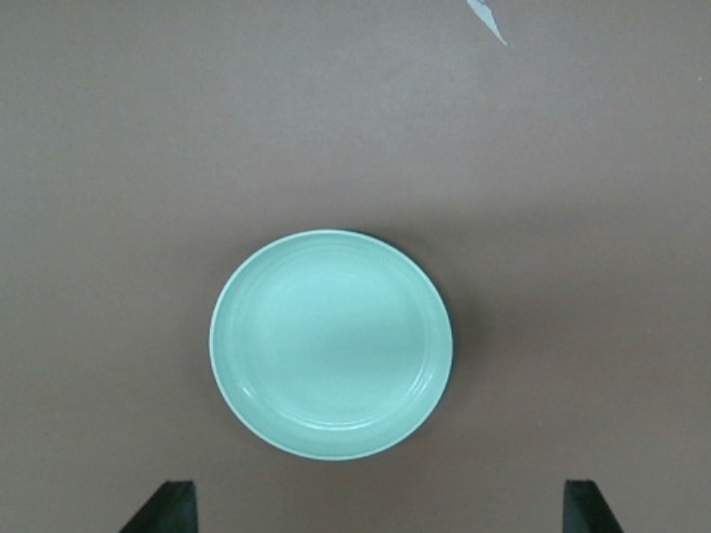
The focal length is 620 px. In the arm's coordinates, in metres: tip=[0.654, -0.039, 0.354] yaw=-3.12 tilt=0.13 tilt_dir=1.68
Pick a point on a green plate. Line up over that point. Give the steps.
Green plate: pixel (329, 328)
Where the gripper would land: (403, 242)
Offset right in the picture ≈ -0.065 m
Offset up in the picture ≈ -0.072 m
Picture right, in the arm's axes = (cos(yaw), sin(yaw)) = (cos(-3.12), sin(-3.12)) = (-1.000, -0.022)
Picture up, in the arm's axes = (-sin(yaw), cos(yaw)) = (0.022, -1.000)
Move = offset right × picture right + offset up × picture up = -0.065 × (-1.000, -0.022) + (-0.072) × (0.022, -1.000) = (0.063, 0.073) m
New position = tip + move = (0.654, -0.039) + (0.063, 0.073) = (0.717, 0.034) m
Distance to move = √(0.063² + 0.073²) = 0.096 m
Lined up already (within 0.02 m)? 0.096 ≥ 0.02, so no
